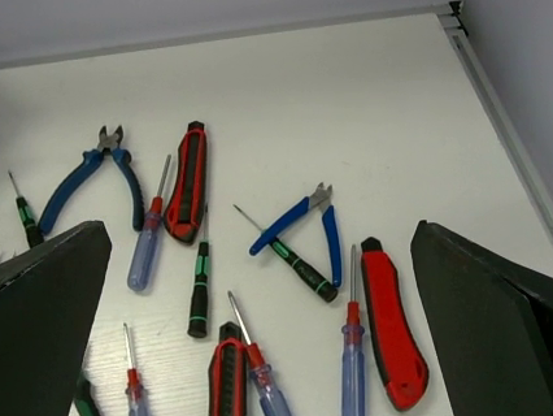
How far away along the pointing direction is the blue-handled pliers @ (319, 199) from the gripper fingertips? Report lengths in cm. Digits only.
24.0
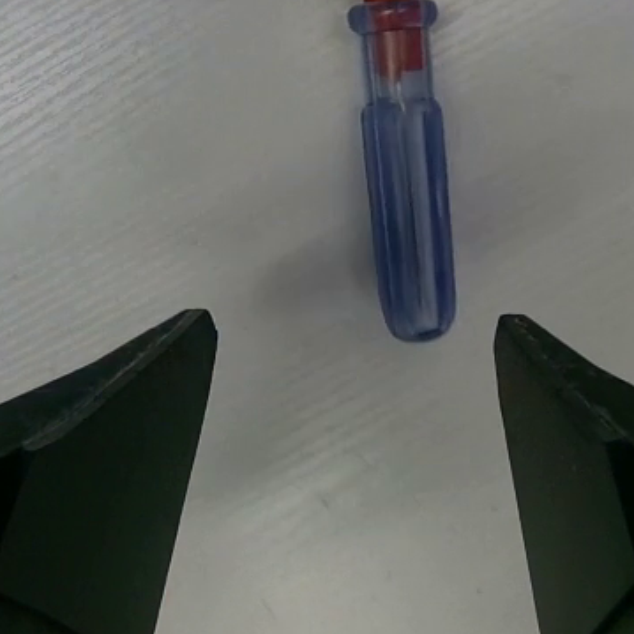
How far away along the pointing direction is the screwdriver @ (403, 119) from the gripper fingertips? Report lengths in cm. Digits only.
3.4
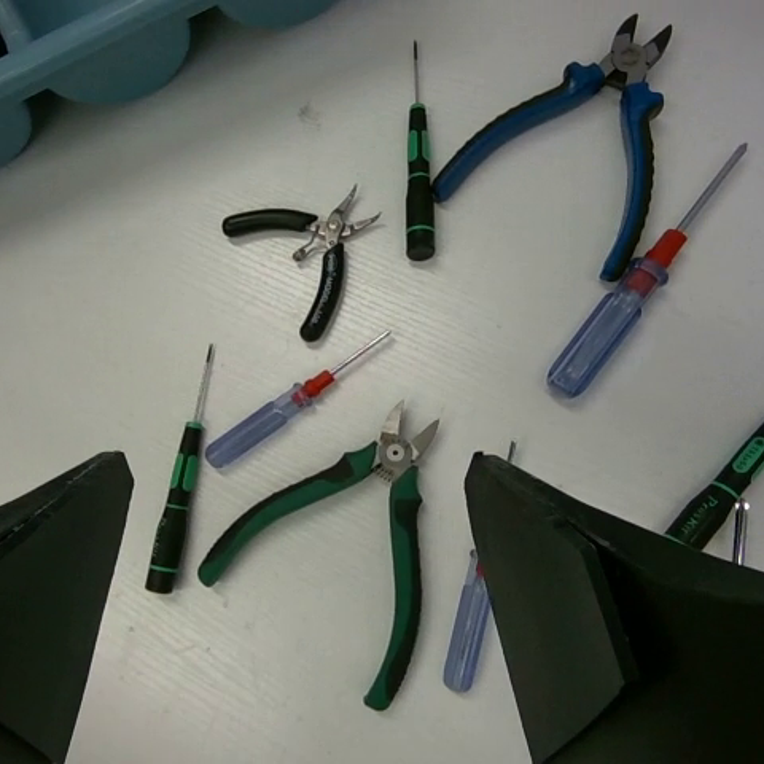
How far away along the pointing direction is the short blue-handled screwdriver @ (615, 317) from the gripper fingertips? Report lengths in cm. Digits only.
15.0
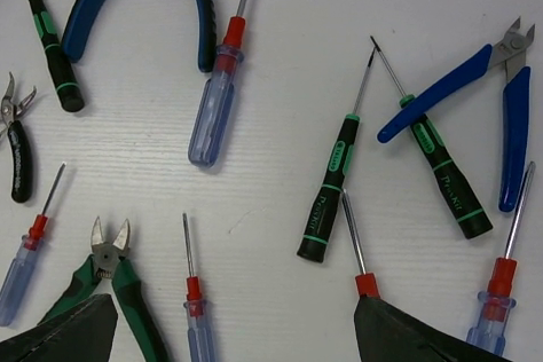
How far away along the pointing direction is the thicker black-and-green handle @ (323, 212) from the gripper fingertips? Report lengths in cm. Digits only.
11.7
